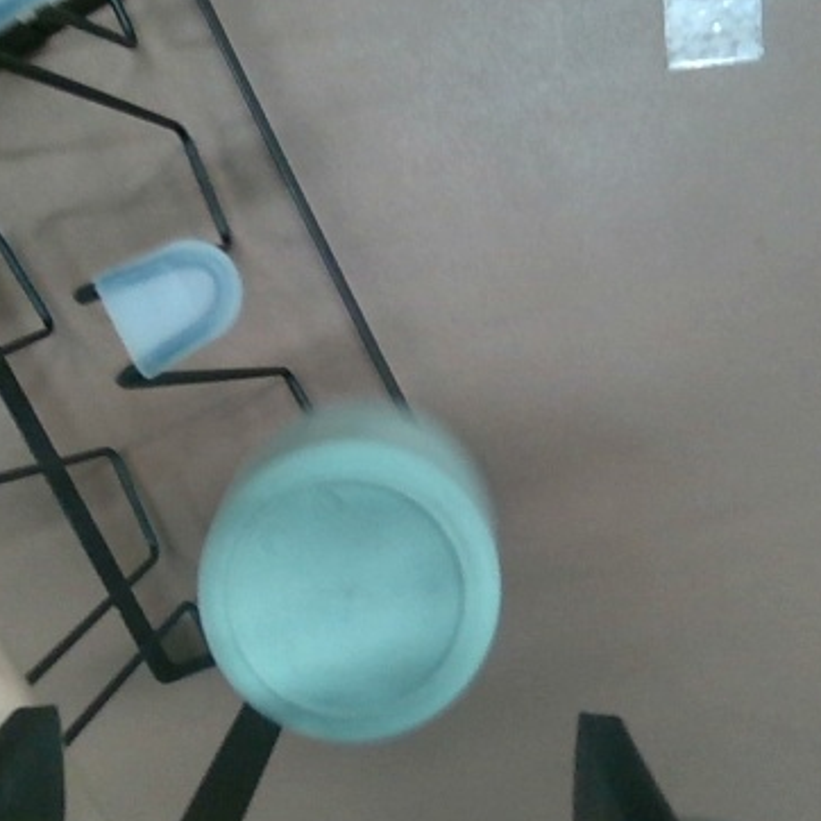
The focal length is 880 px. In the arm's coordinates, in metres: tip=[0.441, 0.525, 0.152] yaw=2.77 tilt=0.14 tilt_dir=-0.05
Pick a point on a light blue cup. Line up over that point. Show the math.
Light blue cup: at (350, 559)
Spot straight below the gripper: (358, 646)
Offset right in the picture ≈ -0.002 m
Offset up in the picture ≈ 0.021 m
Picture right, in the arm's axes = (cos(yaw), sin(yaw)) = (cos(2.77), sin(2.77)) = (-0.932, 0.363)
Picture up, in the arm's axes = (-sin(yaw), cos(yaw)) = (-0.363, -0.932)
Move = offset right * picture right + offset up * picture up = -0.002 * (-0.932, 0.363) + 0.021 * (-0.363, -0.932) = (-0.006, -0.020) m
Goal = tip + move = (0.441, 0.525) + (-0.006, -0.020) = (0.435, 0.505) m
Distance to move = sqrt((-0.006)^2 + (-0.020)^2) = 0.021 m
Lined up to begin with (within 0.02 m)? 0.021 >= 0.02, so no
